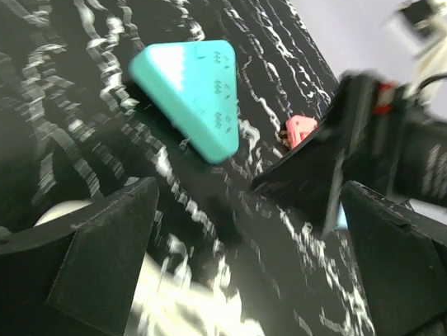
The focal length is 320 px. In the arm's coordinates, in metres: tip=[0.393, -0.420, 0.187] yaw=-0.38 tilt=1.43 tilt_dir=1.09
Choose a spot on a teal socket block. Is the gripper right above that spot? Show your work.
Teal socket block: pixel (190, 93)
Spot straight below the gripper: (130, 256)
Offset right in the image: about 0.014 m
Offset up in the image: about 0.152 m
Image right, in the arm's axes = (cos(yaw), sin(yaw)) = (cos(-0.38), sin(-0.38)) = (0.929, -0.371)
Image up, in the arm's axes = (-sin(yaw), cos(yaw)) = (0.371, 0.929)
Move = offset right * image right + offset up * image up = 0.014 * (0.929, -0.371) + 0.152 * (0.371, 0.929) = (0.069, 0.136) m
Target = tip + move = (0.393, -0.420) + (0.069, 0.136) = (0.462, -0.284) m
Distance to move = sqrt(0.069^2 + 0.136^2) = 0.153 m
Lined up (within 0.02 m)? 0.153 >= 0.02, so no
